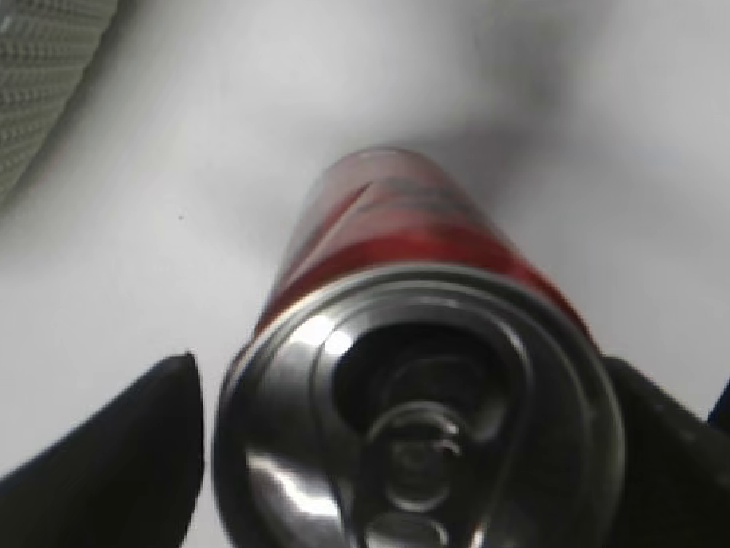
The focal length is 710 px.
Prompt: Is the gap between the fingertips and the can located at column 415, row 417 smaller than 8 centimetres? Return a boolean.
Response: True

